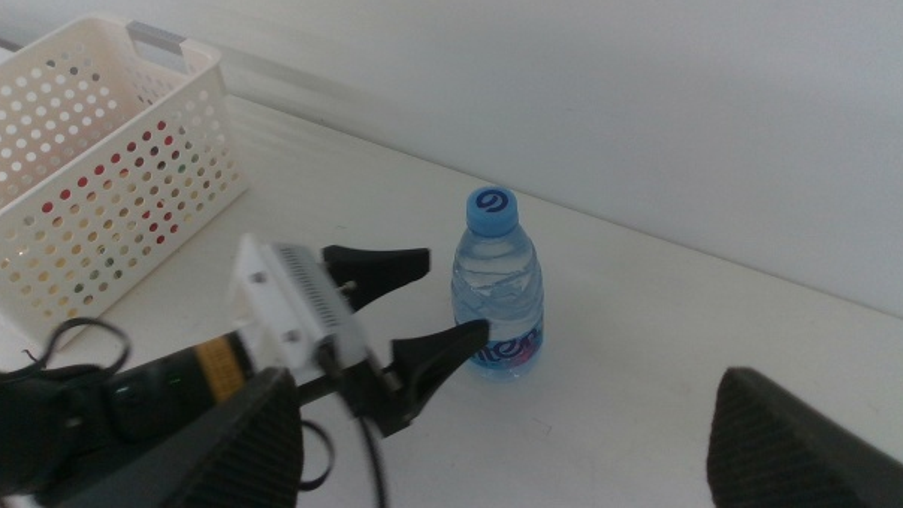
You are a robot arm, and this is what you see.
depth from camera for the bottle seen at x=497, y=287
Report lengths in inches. 16.9
